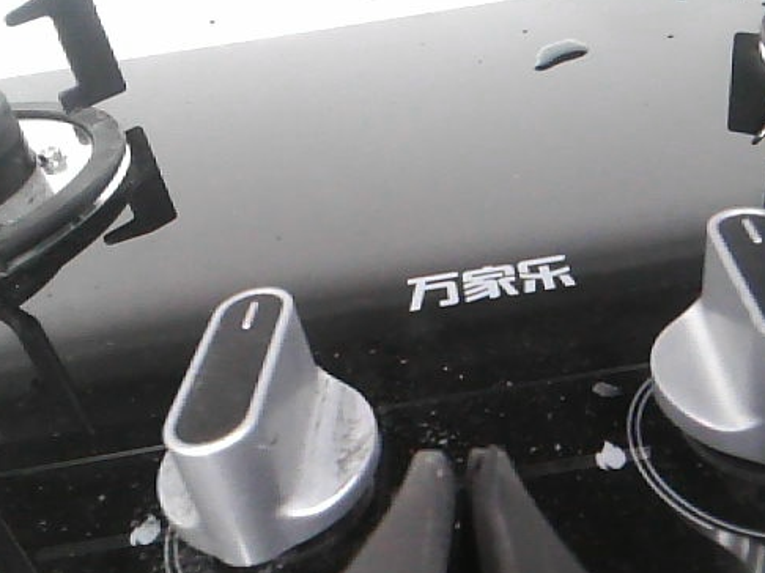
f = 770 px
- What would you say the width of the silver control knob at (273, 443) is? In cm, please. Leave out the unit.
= 4.0
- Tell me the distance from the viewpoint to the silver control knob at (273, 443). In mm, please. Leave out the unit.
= 136
